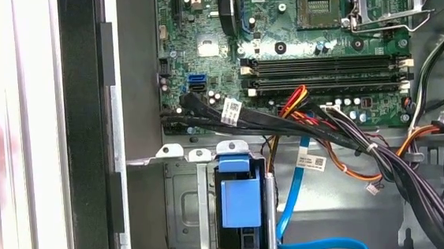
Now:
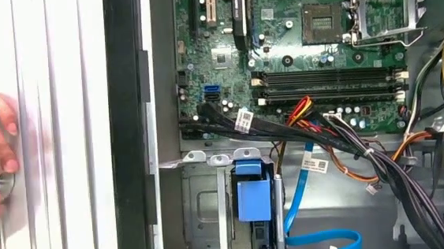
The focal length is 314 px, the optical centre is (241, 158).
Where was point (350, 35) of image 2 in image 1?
[349, 19]
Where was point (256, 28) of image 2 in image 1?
[246, 11]
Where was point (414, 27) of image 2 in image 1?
[420, 10]
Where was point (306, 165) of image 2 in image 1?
[301, 162]
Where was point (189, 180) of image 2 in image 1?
[173, 180]
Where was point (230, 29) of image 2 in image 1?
[217, 12]
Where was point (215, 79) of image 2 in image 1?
[201, 68]
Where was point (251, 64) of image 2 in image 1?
[240, 51]
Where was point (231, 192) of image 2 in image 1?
[215, 193]
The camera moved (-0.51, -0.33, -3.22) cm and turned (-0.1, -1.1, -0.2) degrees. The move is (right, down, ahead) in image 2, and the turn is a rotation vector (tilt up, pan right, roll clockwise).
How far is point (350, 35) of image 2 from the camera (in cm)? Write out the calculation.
Same point in image 1: (349, 19)
Lens distortion: small
Corrected for the turn = (349, 19) rotated by (0.1, 1.1, 0.2) degrees = (356, 18)
Shift in y = 18 − 35 = -17 px
Pixels from centre = 18 − 158 = -140 px
Depth = (focal length × move down − pixels from centre × move ahead) ÷ shift = (314 × (-0.33) − (-140) × (-3.22)) ÷ (-17) = (-103.62 − 450.8) ÷ (-17) = -554.42 ÷ (-17) = 32.6 cm
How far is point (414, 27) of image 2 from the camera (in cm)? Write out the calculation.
Same point in image 1: (420, 10)
Lens distortion: small
Corrected for the turn = (420, 10) rotated by (0.1, 1.1, 0.2) degrees = (429, 8)
Shift in y = 8 − 27 = -19 px
Pixels from centre = 8 − 158 = -150 px
Depth = (focal length × move down − pixels from centre × move ahead) ÷ shift = (314 × (-0.33) − (-150) × (-3.22)) ÷ (-19) = (-103.62 − 483) ÷ (-19) = -586.62 ÷ (-19) = 30.9 cm
